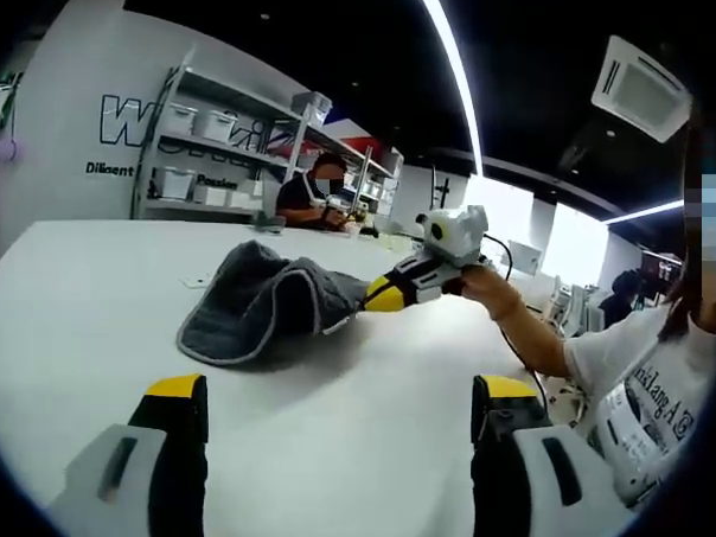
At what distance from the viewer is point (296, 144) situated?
240.1cm

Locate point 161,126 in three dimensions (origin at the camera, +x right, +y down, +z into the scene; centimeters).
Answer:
(-141.2, -103.0, 116.1)

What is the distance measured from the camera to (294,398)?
206mm

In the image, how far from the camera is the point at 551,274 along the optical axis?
4618 mm

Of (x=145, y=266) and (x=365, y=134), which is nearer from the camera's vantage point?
(x=145, y=266)

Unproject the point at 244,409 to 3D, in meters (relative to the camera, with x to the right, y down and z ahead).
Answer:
(-0.095, 0.121, 0.172)

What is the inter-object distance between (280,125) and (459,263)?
10.645 ft

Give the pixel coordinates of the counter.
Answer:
[83, 286]

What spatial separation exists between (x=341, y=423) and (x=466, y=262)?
24.8cm

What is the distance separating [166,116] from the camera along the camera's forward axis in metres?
1.219

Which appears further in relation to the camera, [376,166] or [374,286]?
[376,166]

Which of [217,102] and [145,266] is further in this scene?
[217,102]

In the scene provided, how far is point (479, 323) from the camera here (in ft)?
1.876

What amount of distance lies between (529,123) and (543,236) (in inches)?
126.67

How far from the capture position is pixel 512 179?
16.258 feet

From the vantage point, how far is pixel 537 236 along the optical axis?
15.692 ft

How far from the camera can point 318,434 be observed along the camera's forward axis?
172mm

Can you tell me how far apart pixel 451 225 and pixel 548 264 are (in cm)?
622.8
